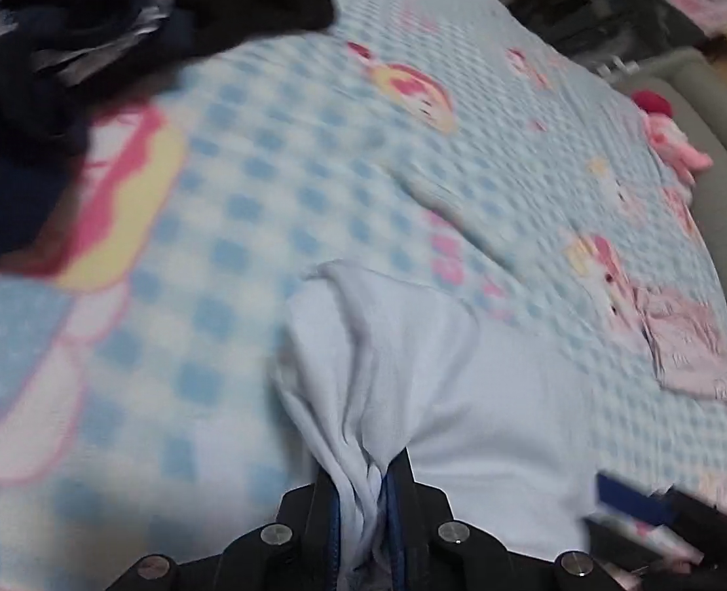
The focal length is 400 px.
### From the viewpoint of this shot, is point column 213, row 377 under 7 cm away? Write 1 for yes and 0 for no.
0

### How far is point column 407, row 209 from me, looking through this camera? Measure in cm.
24.9 cm

### Depth of point column 109, row 473 from the viewer? Measure in cm.
9.1 cm

### Checking: how far is point column 86, row 163 from my camera right now? Measure in cm.
13.3 cm

### Find the distance between point column 169, row 292 and point column 109, row 473. Measure in cm.
6.7 cm

### Depth reading at point column 443, row 253? Measure in cm.
24.9 cm

